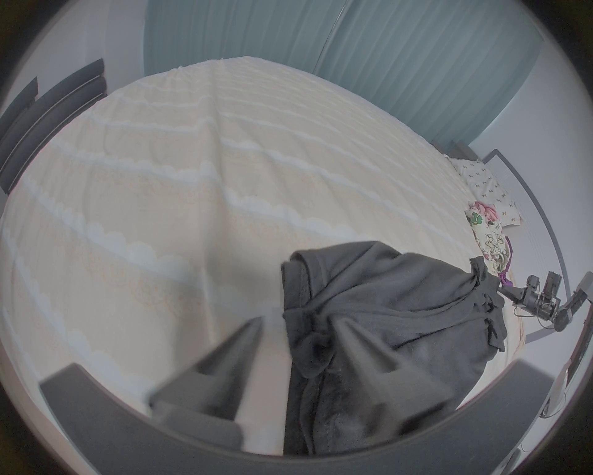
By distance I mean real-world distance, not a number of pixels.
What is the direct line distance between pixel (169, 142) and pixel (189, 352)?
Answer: About 7.9 inches.
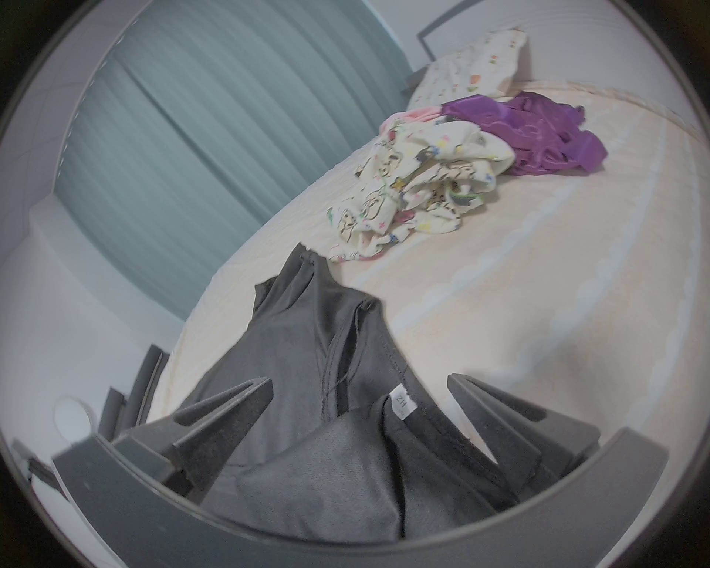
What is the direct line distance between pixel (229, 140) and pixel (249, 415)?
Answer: About 65.1 inches.
